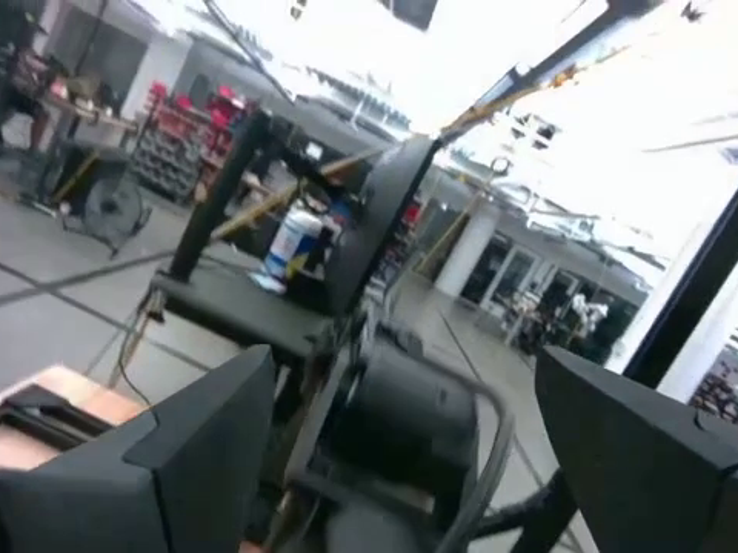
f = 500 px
[request] Can you tell how far the spot at pixel 116,175 is from the camera? Give it in m.
[reply] 4.1 m
[request] Camera-to-spot at pixel 709,341 range? Give it in m.
[reply] 3.5 m
[request] Could you estimate how much farther the spot at pixel 482,234 is from the camera than the spot at pixel 45,178? Give it in m.
[reply] 0.9 m
